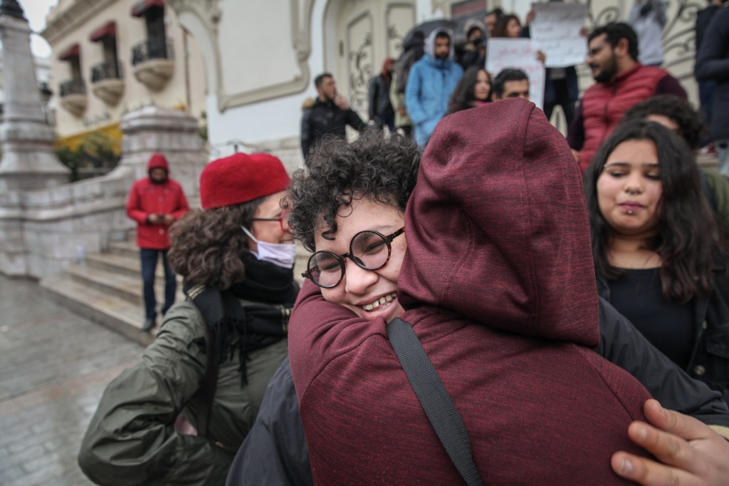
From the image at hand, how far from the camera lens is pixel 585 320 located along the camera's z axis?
29.6 inches

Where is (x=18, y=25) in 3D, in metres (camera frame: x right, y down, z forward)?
(-7.37, -4.63, 9.48)

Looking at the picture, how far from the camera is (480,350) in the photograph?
748 mm

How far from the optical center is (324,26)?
347 inches

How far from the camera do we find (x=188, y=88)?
19250mm

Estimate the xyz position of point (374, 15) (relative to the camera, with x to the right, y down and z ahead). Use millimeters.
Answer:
(196, -4308, 8430)

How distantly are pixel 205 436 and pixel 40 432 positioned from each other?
2860mm

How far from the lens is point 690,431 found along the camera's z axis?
2.75 feet

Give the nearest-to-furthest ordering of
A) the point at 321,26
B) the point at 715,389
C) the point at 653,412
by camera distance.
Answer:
the point at 653,412 < the point at 715,389 < the point at 321,26

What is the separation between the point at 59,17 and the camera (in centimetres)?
2533

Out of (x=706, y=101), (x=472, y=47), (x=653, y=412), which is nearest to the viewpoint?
(x=653, y=412)

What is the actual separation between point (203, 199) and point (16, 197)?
1031 centimetres

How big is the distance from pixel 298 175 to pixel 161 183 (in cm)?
486

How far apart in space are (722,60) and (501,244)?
342 cm

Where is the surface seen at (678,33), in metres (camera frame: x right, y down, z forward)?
(3.78, -2.52, 5.37)

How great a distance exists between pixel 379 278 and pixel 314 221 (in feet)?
0.85

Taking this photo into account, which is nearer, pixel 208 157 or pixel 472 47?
pixel 472 47

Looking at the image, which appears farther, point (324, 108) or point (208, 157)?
point (208, 157)

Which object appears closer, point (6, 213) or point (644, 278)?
point (644, 278)

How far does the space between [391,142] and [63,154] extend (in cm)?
1496

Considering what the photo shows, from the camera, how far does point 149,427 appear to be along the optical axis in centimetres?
157

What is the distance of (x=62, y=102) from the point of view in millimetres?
26531

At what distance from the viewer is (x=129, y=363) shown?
4.87 metres
